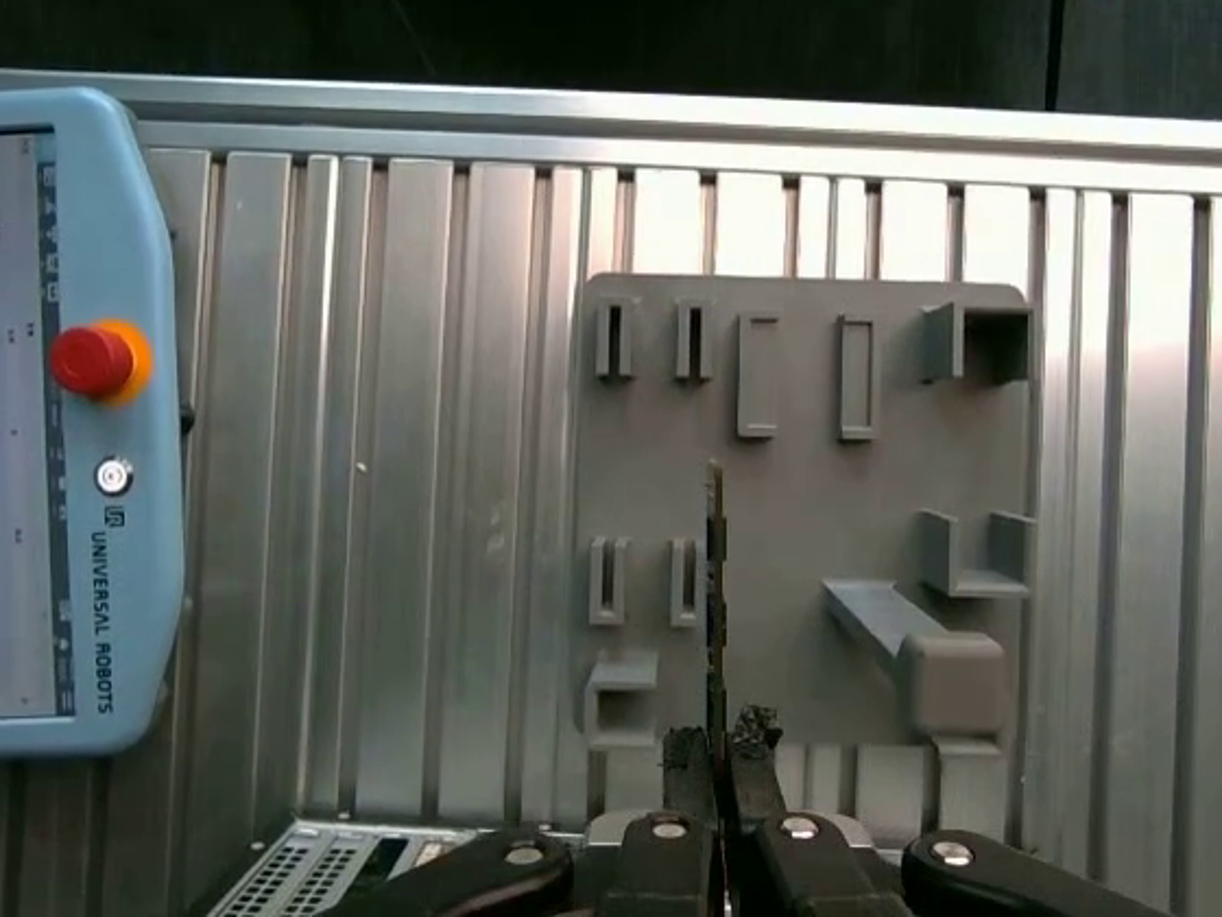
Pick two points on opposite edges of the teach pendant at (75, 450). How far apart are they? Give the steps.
Physical size ≈ 29.1 cm
Endpoints: (75, 88), (75, 756)
Size in the image = 756 − 88 = 668 px
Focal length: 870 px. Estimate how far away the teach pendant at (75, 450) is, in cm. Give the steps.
Depth = focal length × physical size ÷ size in the image = 870 × 29.1 ÷ 668 = 37.9 cm
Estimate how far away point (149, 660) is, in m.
0.373
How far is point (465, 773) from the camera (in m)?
0.407
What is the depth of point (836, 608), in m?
0.383
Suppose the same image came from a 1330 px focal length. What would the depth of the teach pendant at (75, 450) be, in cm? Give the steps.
Depth = focal length × physical size ÷ size in the image = 1330 × 29.1 ÷ 668 = 57.9 cm
